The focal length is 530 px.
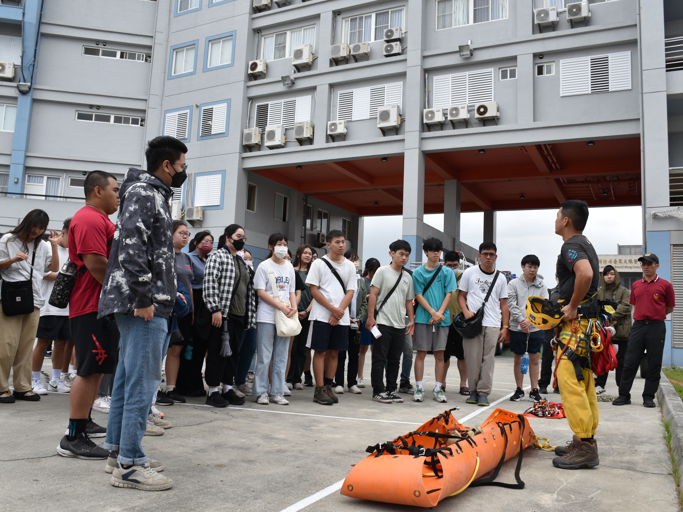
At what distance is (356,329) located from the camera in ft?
26.3

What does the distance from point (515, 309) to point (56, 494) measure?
6.39m

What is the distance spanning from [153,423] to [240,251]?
9.28ft

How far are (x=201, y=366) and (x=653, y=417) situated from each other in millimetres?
5411

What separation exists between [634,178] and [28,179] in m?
26.8

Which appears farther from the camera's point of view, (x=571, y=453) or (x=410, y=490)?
(x=571, y=453)

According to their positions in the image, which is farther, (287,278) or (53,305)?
(287,278)

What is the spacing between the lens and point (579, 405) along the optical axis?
4058 mm

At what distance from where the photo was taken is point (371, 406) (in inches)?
254

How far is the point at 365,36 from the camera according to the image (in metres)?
21.0

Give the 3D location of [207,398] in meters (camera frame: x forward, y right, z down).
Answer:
(6.08, -1.54, 1.63)

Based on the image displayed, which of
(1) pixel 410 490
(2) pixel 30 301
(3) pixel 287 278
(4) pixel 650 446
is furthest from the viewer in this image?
(3) pixel 287 278

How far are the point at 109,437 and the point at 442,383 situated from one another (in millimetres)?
4780

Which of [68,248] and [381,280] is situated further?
[381,280]

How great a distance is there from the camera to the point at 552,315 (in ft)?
14.3

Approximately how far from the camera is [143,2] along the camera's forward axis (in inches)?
1008

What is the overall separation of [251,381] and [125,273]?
17.0 ft

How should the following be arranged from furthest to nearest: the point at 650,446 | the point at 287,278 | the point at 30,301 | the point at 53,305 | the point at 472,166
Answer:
the point at 472,166 > the point at 287,278 > the point at 30,301 > the point at 650,446 > the point at 53,305

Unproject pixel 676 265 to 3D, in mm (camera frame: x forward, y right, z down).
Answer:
(14189, 8980, 250)

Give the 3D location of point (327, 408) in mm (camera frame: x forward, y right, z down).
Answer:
(6161, -164, 1774)

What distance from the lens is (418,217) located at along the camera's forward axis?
19169mm

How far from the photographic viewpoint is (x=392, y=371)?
7.19 metres

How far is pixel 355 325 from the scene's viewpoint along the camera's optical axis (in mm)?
7913
